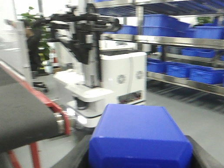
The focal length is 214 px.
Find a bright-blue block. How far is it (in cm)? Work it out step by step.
Location: (139, 129)
Opposite edges: (88, 156), (192, 156)
Apparent size = 192 − 88 = 104 px
True size ≈ 4.6 cm
Distance from the camera = focal length × true size / apparent size = 214 × 4.6 / 104 = 9.5 cm
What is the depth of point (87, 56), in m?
1.836
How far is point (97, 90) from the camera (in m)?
1.979
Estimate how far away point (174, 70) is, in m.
3.187
